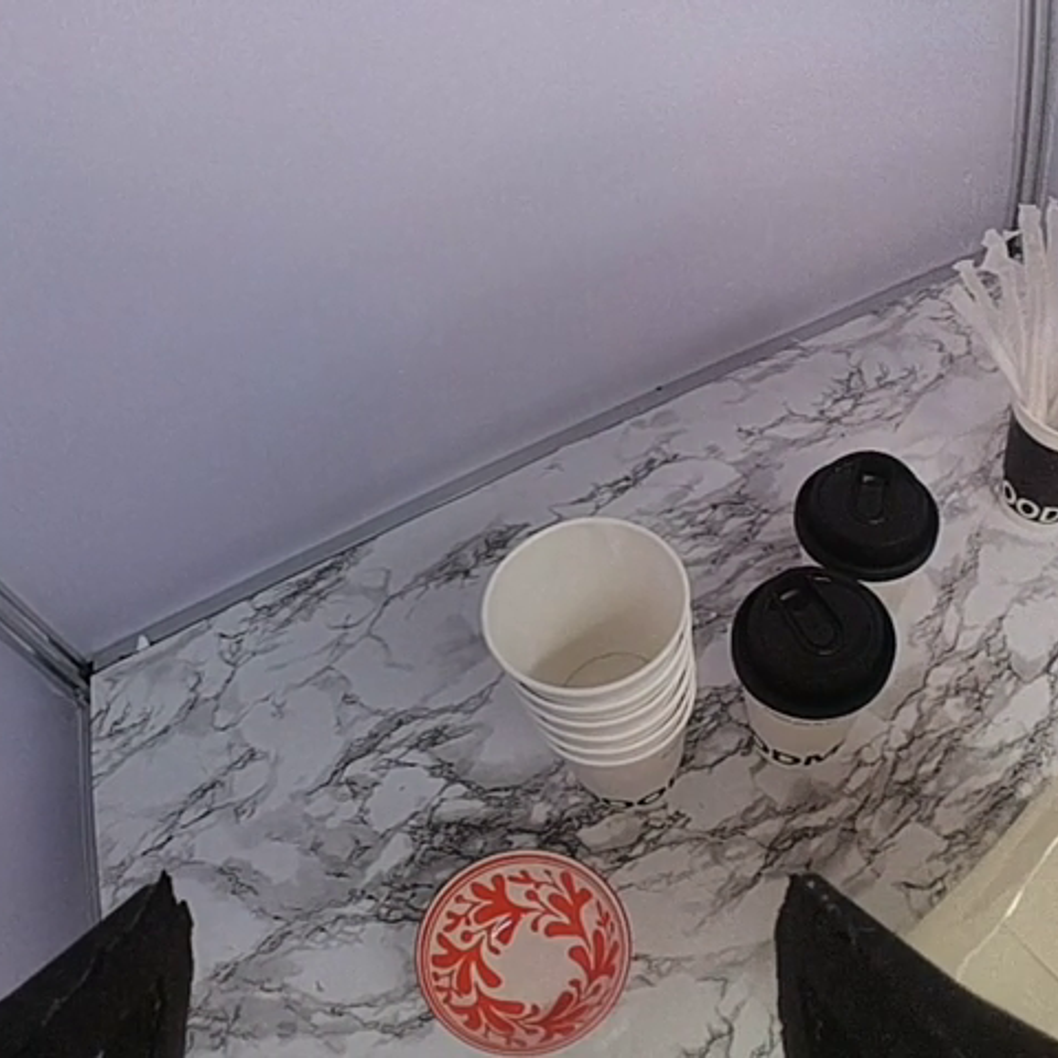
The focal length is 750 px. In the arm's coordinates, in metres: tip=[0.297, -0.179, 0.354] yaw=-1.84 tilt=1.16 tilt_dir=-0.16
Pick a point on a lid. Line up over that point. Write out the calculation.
Lid: at (810, 638)
Going straight down, the gripper lands at: (640, 1037)
Error right in the picture ≈ 0.115 m
Error up in the picture ≈ 0.173 m
Picture right, in the arm's axes = (cos(yaw), sin(yaw)) = (cos(-1.84), sin(-1.84)) = (-0.266, -0.964)
Picture up, in the arm's axes = (-sin(yaw), cos(yaw)) = (0.964, -0.266)
Move = error right × picture right + error up × picture up = 0.115 × (-0.266, -0.964) + 0.173 × (0.964, -0.266) = (0.136, -0.157) m
New position = tip + move = (0.297, -0.179) + (0.136, -0.157) = (0.433, -0.336) m
Distance to move = √(0.136² + (-0.157)²) = 0.208 m
Lined up before the move (within 0.02 m)? 0.208 ≥ 0.02, so no
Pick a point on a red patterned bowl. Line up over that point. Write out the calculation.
Red patterned bowl: at (527, 935)
Going straight down, the gripper lands at: (640, 1037)
Error right in the picture ≈ -0.059 m
Error up in the picture ≈ 0.067 m
Picture right, in the arm's axes = (cos(yaw), sin(yaw)) = (cos(-1.84), sin(-1.84)) = (-0.266, -0.964)
Picture up, in the arm's axes = (-sin(yaw), cos(yaw)) = (0.964, -0.266)
Move = error right × picture right + error up × picture up = -0.059 × (-0.266, -0.964) + 0.067 × (0.964, -0.266) = (0.080, 0.039) m
New position = tip + move = (0.297, -0.179) + (0.080, 0.039) = (0.377, -0.140) m
Distance to move = √(0.080² + 0.039²) = 0.089 m
Lined up before the move (within 0.02 m)? 0.089 ≥ 0.02, so no
